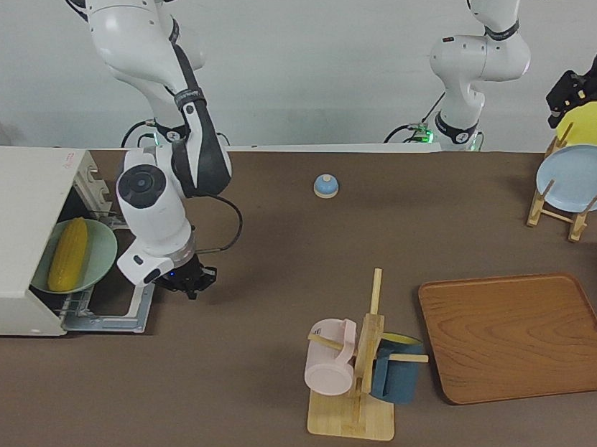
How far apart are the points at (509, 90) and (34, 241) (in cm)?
179.9
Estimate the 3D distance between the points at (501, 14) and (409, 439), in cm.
95.5
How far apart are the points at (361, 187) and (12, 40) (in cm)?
140.2
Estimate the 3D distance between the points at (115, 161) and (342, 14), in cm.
93.2
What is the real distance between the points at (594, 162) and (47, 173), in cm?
120.4
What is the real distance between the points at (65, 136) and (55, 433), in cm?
152.3
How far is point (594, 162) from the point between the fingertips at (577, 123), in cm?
34.7
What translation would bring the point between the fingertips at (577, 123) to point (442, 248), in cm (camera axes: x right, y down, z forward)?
-13.6, 22.1, 31.5
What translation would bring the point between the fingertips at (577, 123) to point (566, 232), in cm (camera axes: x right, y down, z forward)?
17.7, 18.3, 34.3
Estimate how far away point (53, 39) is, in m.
1.589
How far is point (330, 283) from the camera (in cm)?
100.2
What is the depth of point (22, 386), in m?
0.856
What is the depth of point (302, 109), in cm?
189.0
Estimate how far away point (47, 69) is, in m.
1.683
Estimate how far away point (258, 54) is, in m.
1.671
